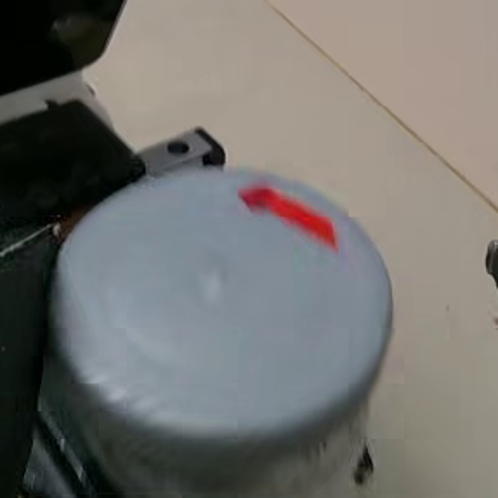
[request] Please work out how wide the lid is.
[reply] 46 mm or so.
